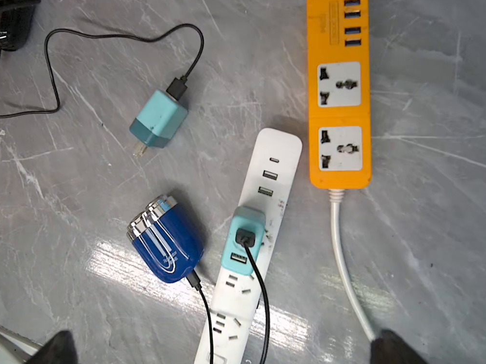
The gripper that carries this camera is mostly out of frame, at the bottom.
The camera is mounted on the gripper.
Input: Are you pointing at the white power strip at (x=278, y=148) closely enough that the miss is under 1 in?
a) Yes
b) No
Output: b) No
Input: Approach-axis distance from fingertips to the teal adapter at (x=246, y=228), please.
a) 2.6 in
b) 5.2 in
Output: b) 5.2 in
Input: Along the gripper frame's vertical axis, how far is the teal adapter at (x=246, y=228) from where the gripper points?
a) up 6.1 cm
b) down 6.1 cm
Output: b) down 6.1 cm
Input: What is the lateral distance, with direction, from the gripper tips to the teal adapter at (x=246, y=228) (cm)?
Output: Right 1.4 cm
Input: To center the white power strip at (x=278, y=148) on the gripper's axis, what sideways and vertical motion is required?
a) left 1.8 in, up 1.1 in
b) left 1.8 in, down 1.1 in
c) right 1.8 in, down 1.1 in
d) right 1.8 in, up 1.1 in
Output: c) right 1.8 in, down 1.1 in
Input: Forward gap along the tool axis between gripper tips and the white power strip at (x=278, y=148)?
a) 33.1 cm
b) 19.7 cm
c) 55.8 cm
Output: b) 19.7 cm
